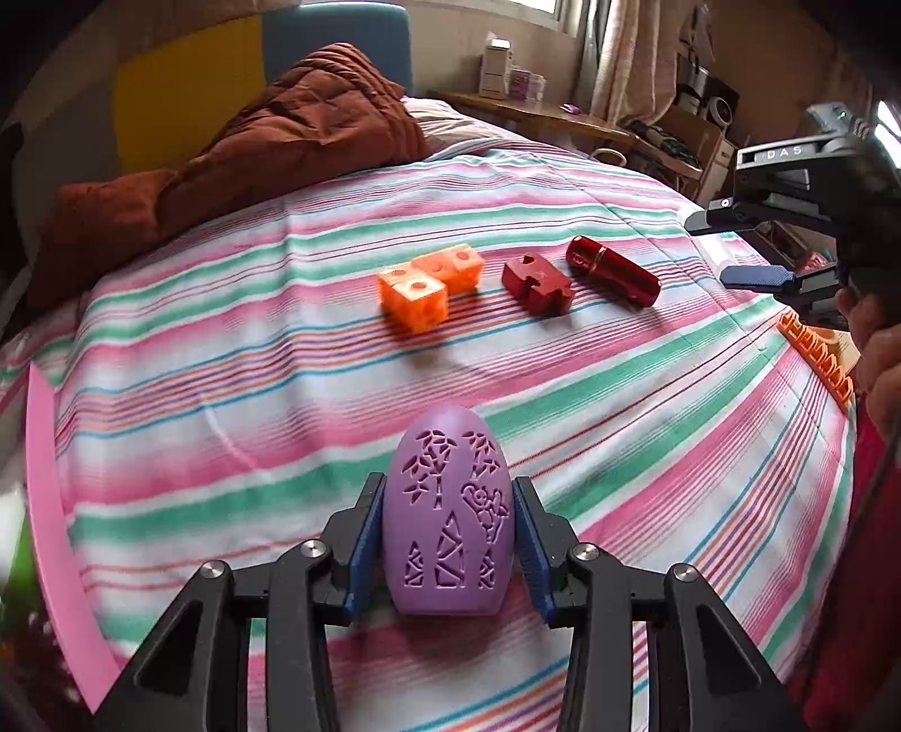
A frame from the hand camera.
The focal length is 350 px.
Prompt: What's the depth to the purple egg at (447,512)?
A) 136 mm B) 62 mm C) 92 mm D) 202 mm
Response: C

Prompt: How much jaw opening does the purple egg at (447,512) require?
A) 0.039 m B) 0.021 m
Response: A

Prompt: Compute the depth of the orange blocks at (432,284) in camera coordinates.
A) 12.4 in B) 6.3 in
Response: B

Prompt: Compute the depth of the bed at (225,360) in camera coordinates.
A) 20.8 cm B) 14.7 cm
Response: B

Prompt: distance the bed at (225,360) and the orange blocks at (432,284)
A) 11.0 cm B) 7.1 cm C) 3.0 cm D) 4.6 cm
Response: A

